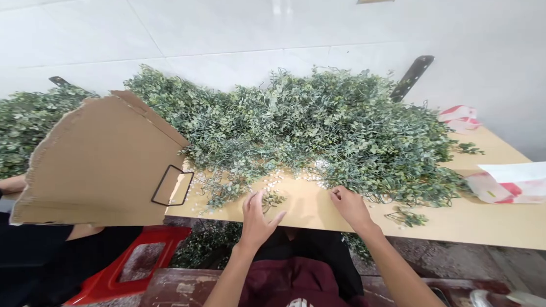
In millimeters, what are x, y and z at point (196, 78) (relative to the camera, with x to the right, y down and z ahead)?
(-330, -427, 629)

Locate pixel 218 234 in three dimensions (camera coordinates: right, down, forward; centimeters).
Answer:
(-37.8, 73.6, 109.2)

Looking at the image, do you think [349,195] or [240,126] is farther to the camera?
[240,126]

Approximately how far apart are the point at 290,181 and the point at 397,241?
3.555ft

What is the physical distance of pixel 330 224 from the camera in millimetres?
434

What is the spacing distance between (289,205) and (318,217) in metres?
0.09

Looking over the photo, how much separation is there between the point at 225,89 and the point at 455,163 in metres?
0.91

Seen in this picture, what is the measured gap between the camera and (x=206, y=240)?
1049 mm

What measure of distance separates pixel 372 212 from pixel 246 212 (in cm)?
34.7

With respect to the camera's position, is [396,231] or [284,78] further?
[284,78]

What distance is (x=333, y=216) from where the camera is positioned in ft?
1.48

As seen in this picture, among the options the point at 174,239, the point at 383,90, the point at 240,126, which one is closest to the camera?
the point at 383,90

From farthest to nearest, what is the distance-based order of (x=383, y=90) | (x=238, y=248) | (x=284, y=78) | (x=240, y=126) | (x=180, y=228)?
(x=180, y=228) → (x=240, y=126) → (x=284, y=78) → (x=383, y=90) → (x=238, y=248)

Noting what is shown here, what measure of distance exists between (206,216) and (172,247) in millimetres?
837

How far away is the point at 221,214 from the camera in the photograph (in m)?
0.47

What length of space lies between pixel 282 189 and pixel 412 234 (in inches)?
13.61

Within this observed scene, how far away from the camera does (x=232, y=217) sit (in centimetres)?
46.2

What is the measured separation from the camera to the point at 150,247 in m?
1.12

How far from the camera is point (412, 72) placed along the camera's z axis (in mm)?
538

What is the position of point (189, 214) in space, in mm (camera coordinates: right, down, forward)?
(-255, 244, 477)

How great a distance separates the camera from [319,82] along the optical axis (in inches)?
20.17

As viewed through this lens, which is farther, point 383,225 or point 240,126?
point 240,126

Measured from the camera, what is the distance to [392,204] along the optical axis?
464mm
